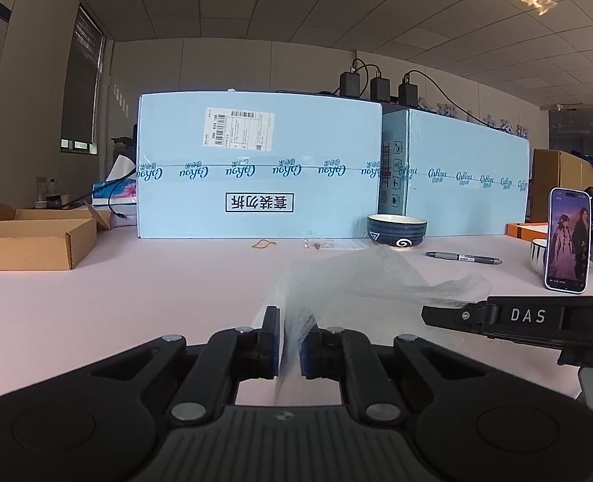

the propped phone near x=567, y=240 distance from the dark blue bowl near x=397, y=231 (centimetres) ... 29.4
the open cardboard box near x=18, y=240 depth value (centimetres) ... 33.7
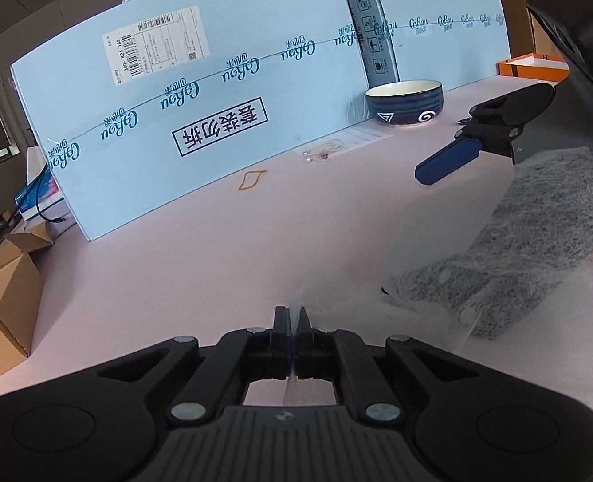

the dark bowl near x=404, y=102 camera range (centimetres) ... 38.6
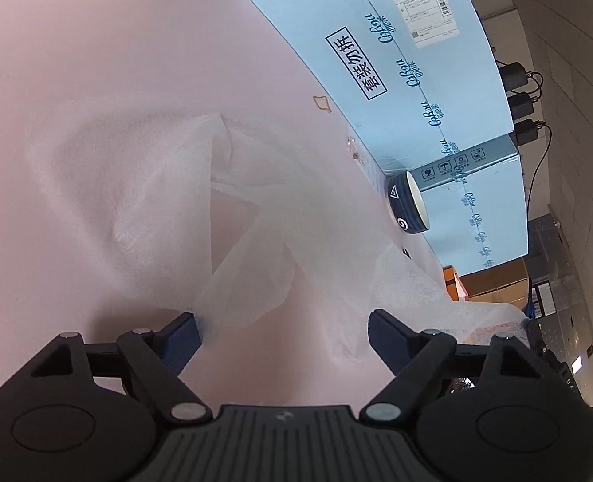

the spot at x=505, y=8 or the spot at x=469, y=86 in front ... spot at x=469, y=86
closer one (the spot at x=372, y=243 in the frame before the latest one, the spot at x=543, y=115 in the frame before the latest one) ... spot at x=543, y=115 in the frame before the latest one
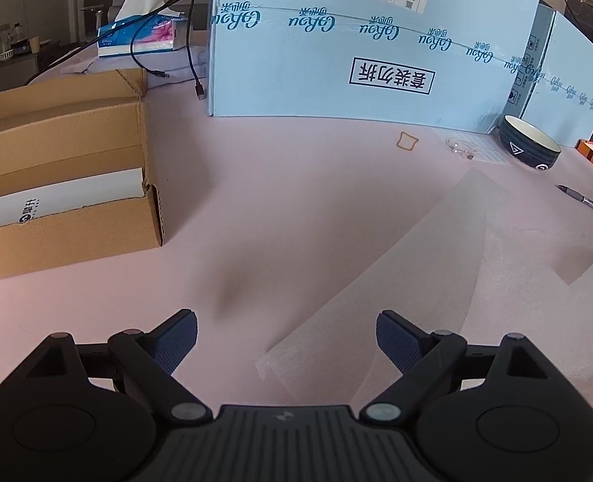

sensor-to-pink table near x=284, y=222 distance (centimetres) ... 25.6
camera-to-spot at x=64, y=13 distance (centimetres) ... 223.3
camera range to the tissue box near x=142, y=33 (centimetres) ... 43.1
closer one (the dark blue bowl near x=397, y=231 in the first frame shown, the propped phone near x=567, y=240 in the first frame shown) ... propped phone
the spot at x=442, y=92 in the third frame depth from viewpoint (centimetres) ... 47.0
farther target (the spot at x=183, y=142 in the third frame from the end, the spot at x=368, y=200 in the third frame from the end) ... spot at x=183, y=142 in the third frame from the end
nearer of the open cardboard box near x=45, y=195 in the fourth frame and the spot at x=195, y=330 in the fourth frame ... spot at x=195, y=330 in the fourth frame
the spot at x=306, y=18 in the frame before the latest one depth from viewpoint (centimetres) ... 40.3
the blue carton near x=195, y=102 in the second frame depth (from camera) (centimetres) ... 39.2
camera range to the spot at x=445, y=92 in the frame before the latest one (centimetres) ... 46.8
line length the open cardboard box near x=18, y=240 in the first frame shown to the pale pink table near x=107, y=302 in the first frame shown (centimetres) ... 20.0
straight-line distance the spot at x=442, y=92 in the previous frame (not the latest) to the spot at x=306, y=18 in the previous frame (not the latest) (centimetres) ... 24.8
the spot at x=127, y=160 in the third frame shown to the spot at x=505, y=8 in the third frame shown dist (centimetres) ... 493.0
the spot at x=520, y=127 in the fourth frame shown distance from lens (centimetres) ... 45.9
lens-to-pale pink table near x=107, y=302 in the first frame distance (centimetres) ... 29.7
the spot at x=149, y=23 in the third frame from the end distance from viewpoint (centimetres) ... 32.0
